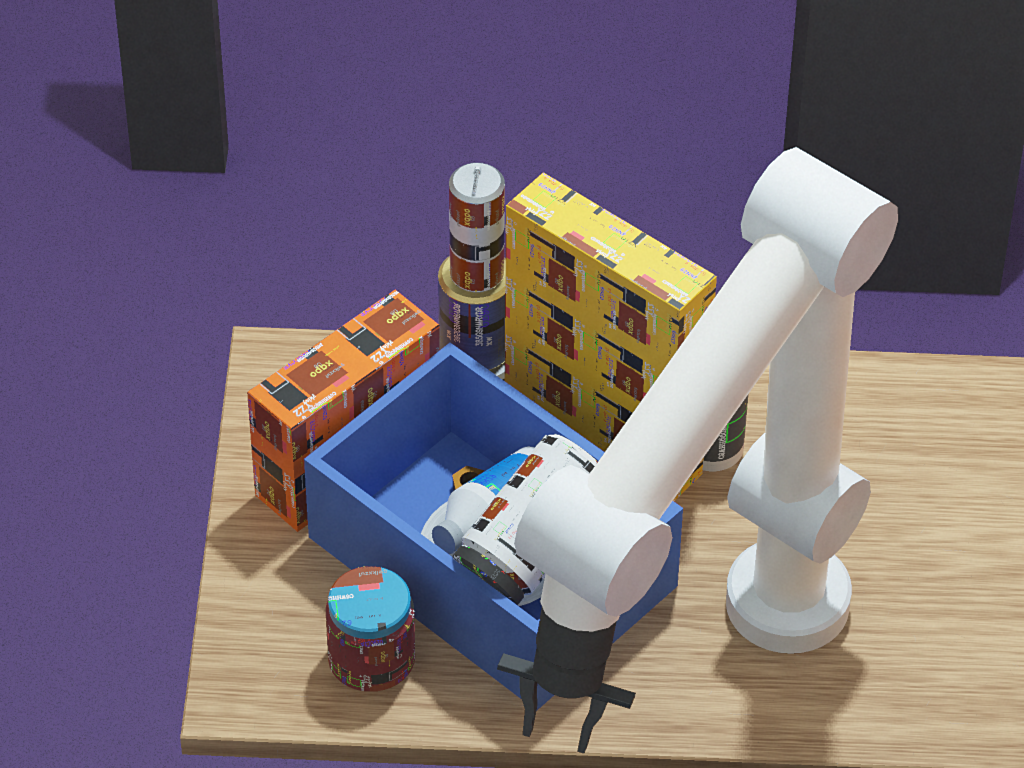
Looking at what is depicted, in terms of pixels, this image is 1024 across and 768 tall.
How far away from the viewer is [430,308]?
15.923ft

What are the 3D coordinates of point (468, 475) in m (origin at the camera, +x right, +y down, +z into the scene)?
(-0.043, 0.089, 3.555)

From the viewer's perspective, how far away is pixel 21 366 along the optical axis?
188.30 inches

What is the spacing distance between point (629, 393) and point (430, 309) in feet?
4.615

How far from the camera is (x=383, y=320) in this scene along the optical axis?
3494 mm

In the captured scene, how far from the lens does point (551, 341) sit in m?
3.503

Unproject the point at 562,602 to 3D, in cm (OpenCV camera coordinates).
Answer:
(4.2, 18.3, 304.0)

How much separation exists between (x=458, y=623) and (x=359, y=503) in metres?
0.146

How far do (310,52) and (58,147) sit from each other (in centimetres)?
39.2

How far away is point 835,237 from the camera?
117.82 inches

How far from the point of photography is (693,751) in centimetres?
336.2

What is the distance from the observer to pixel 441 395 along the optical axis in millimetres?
3548

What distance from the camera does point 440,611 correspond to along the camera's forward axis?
3.413 meters

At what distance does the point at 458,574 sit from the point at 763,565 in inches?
11.36

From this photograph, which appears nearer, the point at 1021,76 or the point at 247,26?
the point at 1021,76

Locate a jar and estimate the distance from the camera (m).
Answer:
(370,629), 3.330 m

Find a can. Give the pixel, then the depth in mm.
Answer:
(476, 228), 3460 mm

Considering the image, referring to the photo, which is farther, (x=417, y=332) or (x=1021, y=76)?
(x=1021, y=76)

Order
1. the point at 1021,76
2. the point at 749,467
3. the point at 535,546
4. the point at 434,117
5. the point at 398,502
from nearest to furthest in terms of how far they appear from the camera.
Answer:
the point at 535,546 < the point at 749,467 < the point at 398,502 < the point at 1021,76 < the point at 434,117
